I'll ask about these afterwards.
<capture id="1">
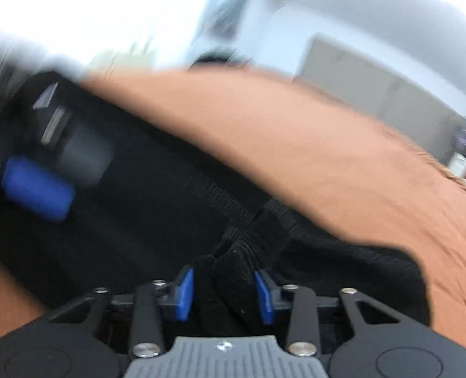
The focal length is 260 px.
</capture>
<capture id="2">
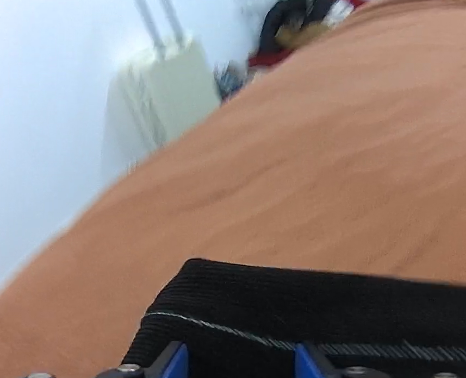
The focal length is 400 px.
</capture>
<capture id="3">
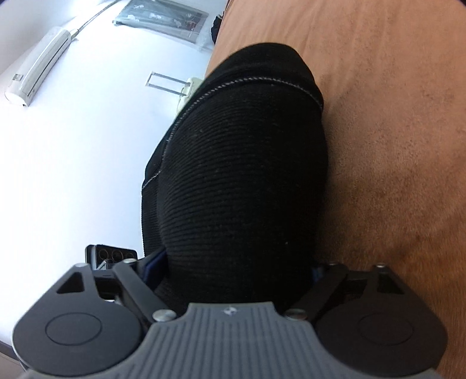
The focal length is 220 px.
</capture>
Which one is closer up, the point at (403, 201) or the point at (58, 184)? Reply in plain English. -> Looks like the point at (403, 201).
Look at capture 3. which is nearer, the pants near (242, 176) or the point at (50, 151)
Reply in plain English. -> The pants near (242, 176) sits closer.
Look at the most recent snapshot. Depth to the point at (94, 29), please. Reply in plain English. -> 1665 millimeters.
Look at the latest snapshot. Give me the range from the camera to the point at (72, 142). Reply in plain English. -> Approximately 1447 millimeters.
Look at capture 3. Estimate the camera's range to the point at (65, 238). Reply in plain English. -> Close to 1302 millimeters.
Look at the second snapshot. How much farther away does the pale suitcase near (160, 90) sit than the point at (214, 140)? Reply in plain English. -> 1183 millimeters farther.
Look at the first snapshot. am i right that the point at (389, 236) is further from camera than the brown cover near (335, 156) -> No
